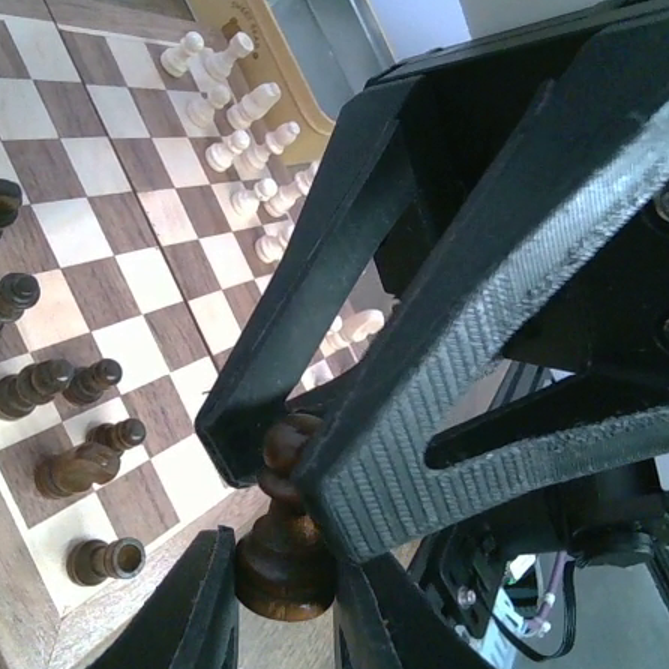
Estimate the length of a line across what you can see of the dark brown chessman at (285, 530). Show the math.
Real size ≈ 2.9 cm
Edges: (285, 417), (285, 620)
Size in pixels = 620 - 417 = 203 px
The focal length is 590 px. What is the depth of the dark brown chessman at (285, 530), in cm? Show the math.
Distance from the camera = focal length × real size / size in pixels = 590 × 2.9 / 203 = 8.4 cm
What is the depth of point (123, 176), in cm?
29.9
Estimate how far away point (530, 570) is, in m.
0.51
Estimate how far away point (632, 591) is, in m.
0.68
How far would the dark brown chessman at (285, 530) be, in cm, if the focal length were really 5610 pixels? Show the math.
Distance from the camera = focal length × real size / size in pixels = 5610 × 2.9 / 203 = 80.1 cm
